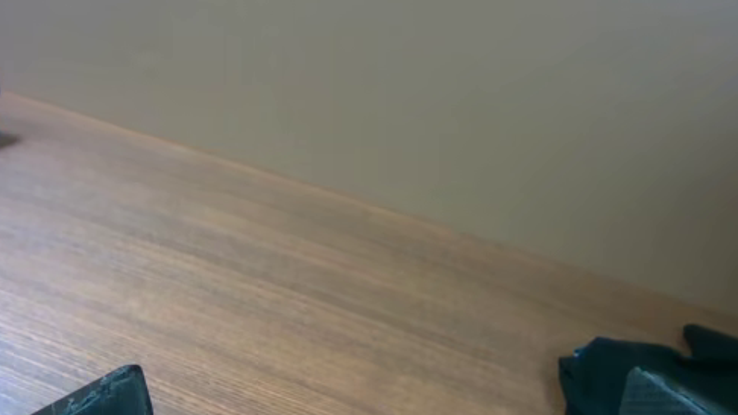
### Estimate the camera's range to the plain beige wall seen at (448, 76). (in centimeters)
56.0

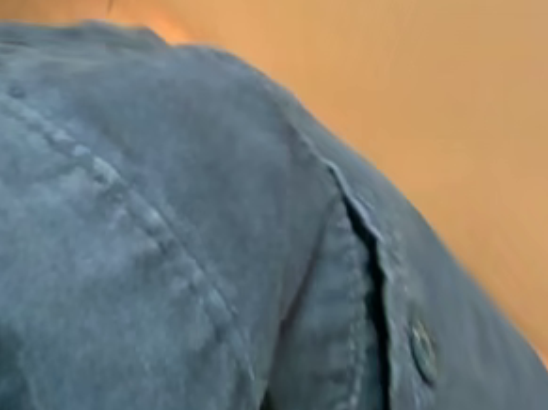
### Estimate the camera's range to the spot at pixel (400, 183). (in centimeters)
40.8

